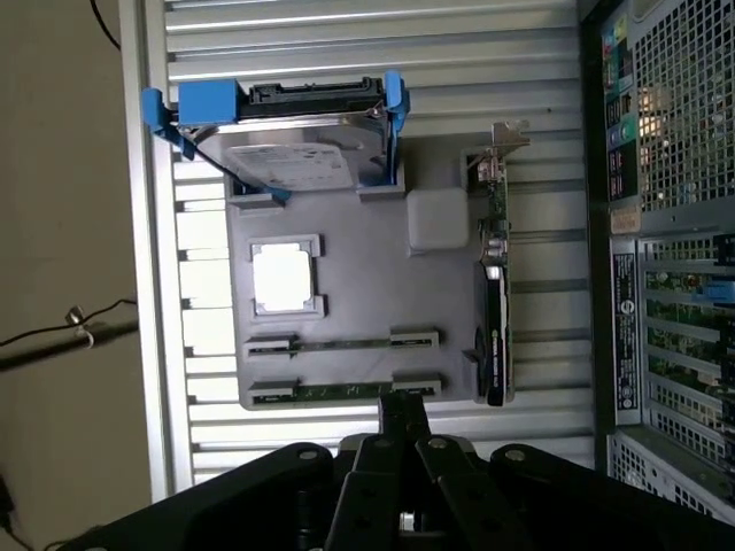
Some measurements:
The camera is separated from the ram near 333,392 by 0.35 m.
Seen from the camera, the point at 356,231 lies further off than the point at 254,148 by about 0.12 m.
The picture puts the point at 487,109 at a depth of 0.35 m.
